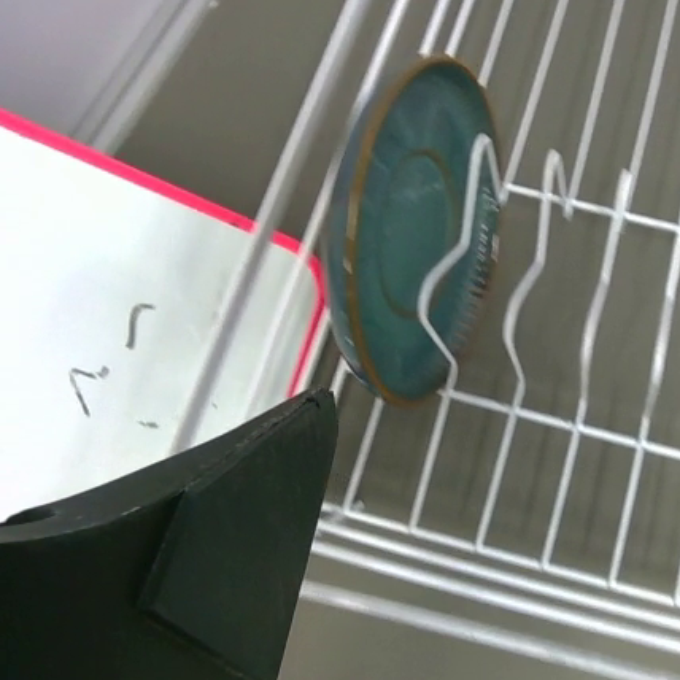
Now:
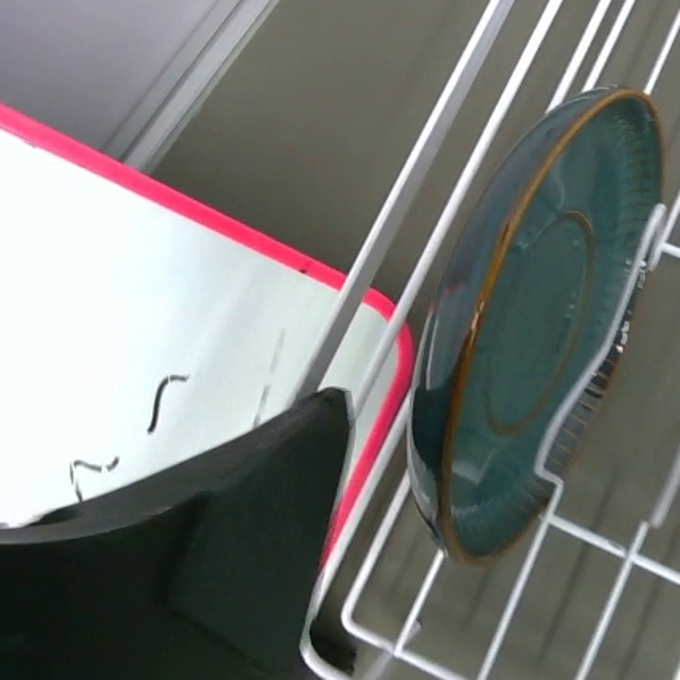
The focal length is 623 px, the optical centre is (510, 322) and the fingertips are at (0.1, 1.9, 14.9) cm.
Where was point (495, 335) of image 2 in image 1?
[377, 242]
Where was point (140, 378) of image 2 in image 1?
[116, 307]
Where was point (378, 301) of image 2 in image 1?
[287, 241]
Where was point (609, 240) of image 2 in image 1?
[461, 172]
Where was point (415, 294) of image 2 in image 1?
[318, 234]
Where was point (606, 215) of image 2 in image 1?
[455, 153]
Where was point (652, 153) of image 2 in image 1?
[480, 105]
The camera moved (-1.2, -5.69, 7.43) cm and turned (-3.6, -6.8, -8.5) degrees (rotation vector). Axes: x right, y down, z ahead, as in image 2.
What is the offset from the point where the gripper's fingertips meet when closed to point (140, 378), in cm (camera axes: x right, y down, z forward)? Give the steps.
In image 1: (116, 307)
Lens distortion: small
Corrected for the turn = (116, 307) rotated by (3.6, 6.8, 8.5) degrees = (219, 220)
Parallax in y = 220 - 378 = -158 px
Pixels from centre = 220 - 322 = -102 px
Depth = (focal length × move down - pixels from centre × move ahead) / parallax = (623 × (-5.69) - (-102) × 7.43) / (-158) = (-3544.87 - (-757.86)) / (-158) = -2787.01 / (-158) = 17.6 cm
Right of the camera = (x - centre x) × depth / focal length = (140 - 510) × 17.6 / 623 = -10.5 cm
Down from the camera = (y - centre y) × depth / focal length = (378 - 322) × 17.6 / 623 = 1.6 cm
From the fingertips = (right, down, depth) - fingertips = (-10.5, 1.6, 17.6) - (0.1, 1.9, 14.9) = (-10.6, -0.3, 2.7) cm
Between the fingers? no
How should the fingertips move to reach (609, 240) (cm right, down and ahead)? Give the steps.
In image 1: (461, 172)
Lens distortion: small
Corrected for the turn = (461, 172) rotated by (3.6, 6.8, 8.5) degrees = (561, 130)
Parallax in y = 130 - 240 = -110 px
Pixels from centre = 130 - 322 = -192 px
Depth = (focal length × move down - pixels from centre × move ahead) / parallax = (623 × (-5.69) - (-192) × 7.43) / (-110) = (-3544.87 - (-1426.56)) / (-110) = -2118.31 / (-110) = 19.3 cm
Right of the camera = (x - centre x) × depth / focal length = (609 - 510) × 19.3 / 623 = 3.1 cm
Down from the camera = (y - centre y) × depth / focal length = (240 - 322) × 19.3 / 623 = -2.5 cm
From the fingertips = (right, down, depth) - fingertips = (3.1, -2.5, 19.3) - (0.1, 1.9, 14.9) = (3.0, -4.4, 4.4) cm
Between the fingers? no
